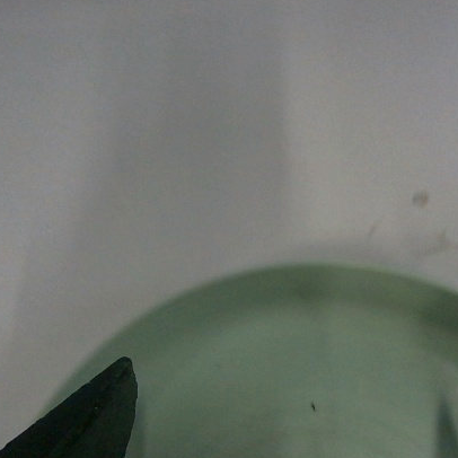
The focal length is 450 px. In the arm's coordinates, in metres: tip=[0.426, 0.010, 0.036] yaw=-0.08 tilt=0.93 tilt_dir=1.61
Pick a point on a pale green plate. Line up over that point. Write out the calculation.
Pale green plate: at (317, 397)
Where the gripper would land: (331, 394)
Gap right in the picture ~ -0.004 m
Gap up in the picture ~ 0.000 m
Picture right, in the arm's axes = (cos(yaw), sin(yaw)) = (cos(-0.08), sin(-0.08)) = (0.997, -0.080)
Picture up, in the arm's axes = (-sin(yaw), cos(yaw)) = (0.080, 0.997)
Move = gap right * picture right + gap up * picture up = -0.004 * (0.997, -0.080) + 0.000 * (0.080, 0.997) = (-0.004, 0.000) m
Target = tip + move = (0.426, 0.010) + (-0.004, 0.000) = (0.422, 0.010) m
Distance to move = sqrt((-0.004)**2 + 0.000**2) = 0.004 m
Lined up already (within 0.02 m)? 0.004 < 0.02, so yes
